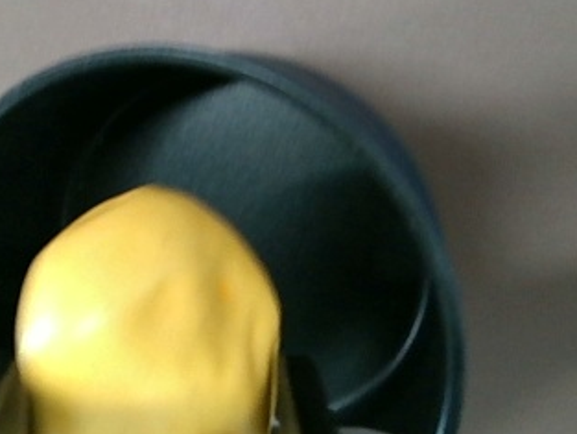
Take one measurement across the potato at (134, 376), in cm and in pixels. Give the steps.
Real size: about 5.3 cm
Opposite edges: (21, 376), (279, 376)
Size in pixels = 279 - 21 = 258 px
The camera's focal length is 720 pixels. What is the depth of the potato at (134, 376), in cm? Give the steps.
Depth = focal length * real size / size in pixels = 720 * 5.3 / 258 = 14.8 cm
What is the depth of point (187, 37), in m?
0.283
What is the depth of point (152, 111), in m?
0.280
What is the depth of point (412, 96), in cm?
25.8
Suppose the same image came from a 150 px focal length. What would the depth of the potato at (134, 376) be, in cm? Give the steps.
Depth = focal length * real size / size in pixels = 150 * 5.3 / 258 = 3.1 cm
